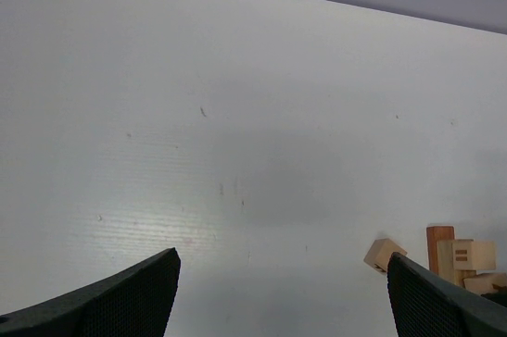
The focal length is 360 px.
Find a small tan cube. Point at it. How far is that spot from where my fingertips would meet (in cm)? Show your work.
Where the fingertips would meet: at (280, 256), depth: about 14.9 cm
Small tan cube: at (473, 255), depth: about 37.3 cm
Forward = object depth - fingertip depth = 37.3 - 14.9 = 22.4 cm
Right of the fingertips: about 19.0 cm
Down from the fingertips: about 2.5 cm
Distance = sqrt(forward^2 + right^2 + down^2) = sqrt(22.4^2 + 19.0^2 + 2.5^2) = 29.5 cm
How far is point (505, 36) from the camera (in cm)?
52.2
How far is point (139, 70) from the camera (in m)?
0.386
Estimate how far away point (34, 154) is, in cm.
35.1
